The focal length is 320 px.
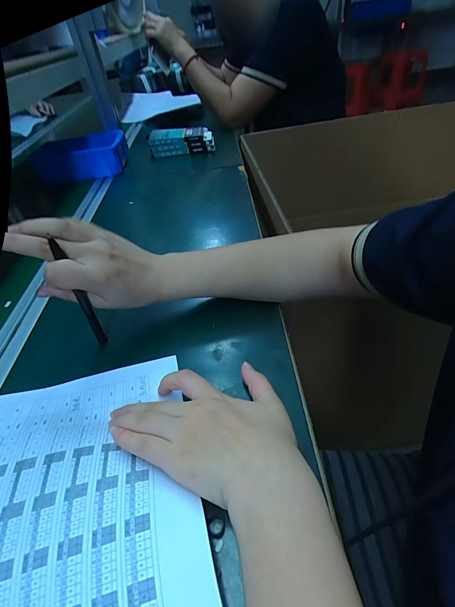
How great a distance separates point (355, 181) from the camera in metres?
0.985

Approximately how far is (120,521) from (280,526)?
10.4 centimetres

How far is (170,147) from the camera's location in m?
0.777

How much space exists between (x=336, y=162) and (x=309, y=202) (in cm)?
15.7

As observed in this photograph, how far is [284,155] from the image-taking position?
874mm

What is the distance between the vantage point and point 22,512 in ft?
0.700

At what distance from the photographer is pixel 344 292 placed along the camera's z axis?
35.9 centimetres

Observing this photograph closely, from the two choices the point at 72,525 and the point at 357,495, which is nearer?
the point at 72,525

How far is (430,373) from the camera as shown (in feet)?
1.682

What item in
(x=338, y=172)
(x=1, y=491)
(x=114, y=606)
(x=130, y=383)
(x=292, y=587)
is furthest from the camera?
(x=338, y=172)

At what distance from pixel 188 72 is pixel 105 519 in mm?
1050

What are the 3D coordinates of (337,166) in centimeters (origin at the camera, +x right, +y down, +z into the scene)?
(32.3, -40.2, 93.3)

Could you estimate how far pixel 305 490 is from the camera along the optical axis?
18.7 centimetres

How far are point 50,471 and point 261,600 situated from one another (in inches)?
6.68

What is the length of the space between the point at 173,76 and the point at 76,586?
162.0cm

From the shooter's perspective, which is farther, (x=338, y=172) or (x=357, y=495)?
(x=338, y=172)

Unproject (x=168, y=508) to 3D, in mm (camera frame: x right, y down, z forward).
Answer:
(-39, 134, 207)

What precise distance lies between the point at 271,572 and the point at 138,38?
5.432 feet

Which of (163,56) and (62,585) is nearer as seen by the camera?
(62,585)

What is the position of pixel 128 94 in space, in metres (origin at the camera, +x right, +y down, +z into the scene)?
(-0.391, -0.824, 1.250)

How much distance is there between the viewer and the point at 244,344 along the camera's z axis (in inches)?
13.44

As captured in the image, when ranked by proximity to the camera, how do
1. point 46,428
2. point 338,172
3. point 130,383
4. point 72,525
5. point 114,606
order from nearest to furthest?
point 114,606 < point 72,525 < point 46,428 < point 130,383 < point 338,172

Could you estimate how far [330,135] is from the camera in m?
0.814
